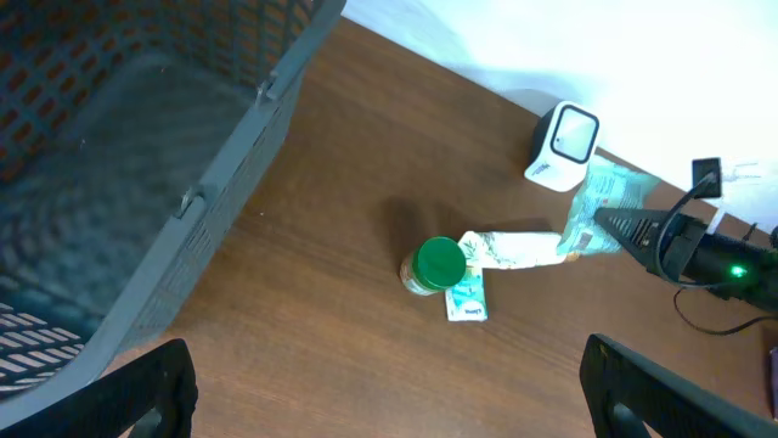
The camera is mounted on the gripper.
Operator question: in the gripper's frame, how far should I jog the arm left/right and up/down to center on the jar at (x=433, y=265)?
Right 53 millimeters, then down 200 millimeters.
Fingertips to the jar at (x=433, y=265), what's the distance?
Roughly 410 millimeters.
